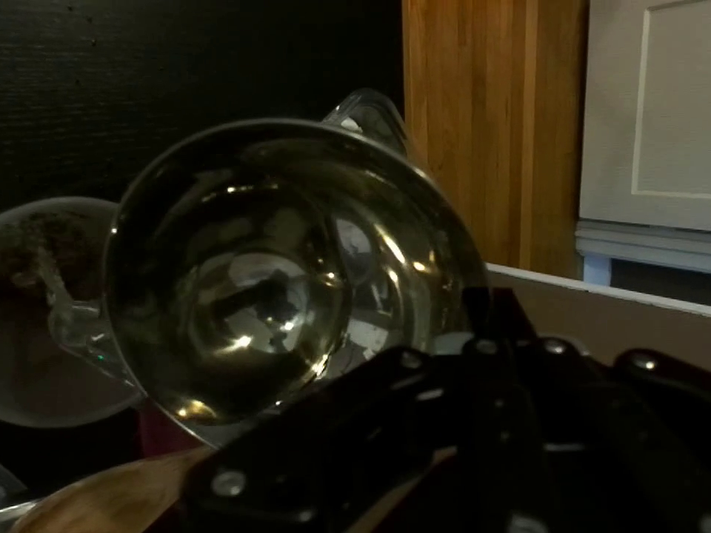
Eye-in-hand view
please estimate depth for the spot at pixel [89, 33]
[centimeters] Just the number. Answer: 37.4
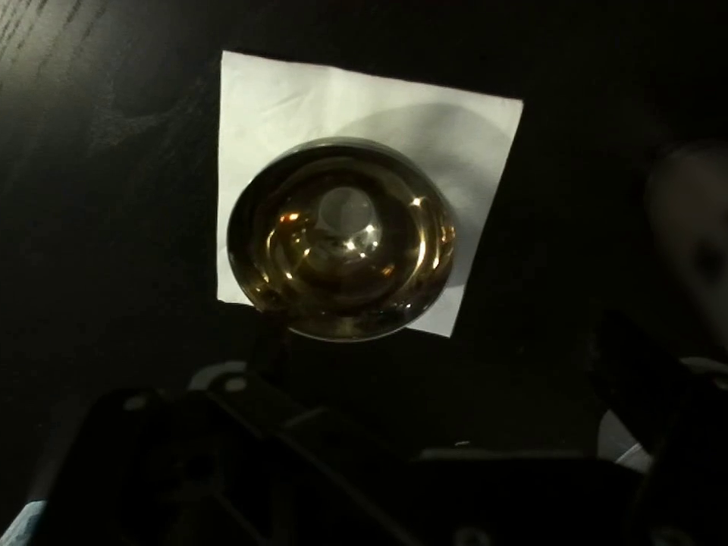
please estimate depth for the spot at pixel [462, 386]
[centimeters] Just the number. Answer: 42.5
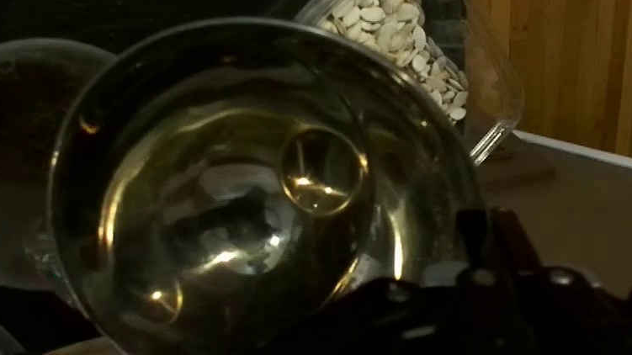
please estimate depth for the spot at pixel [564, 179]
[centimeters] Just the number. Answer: 106.1
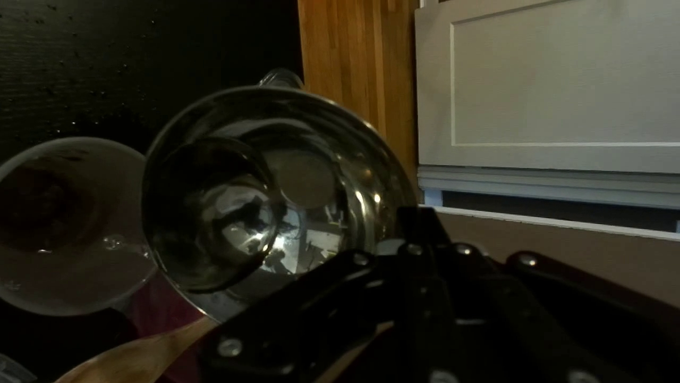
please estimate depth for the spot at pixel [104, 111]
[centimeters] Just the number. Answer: 37.2
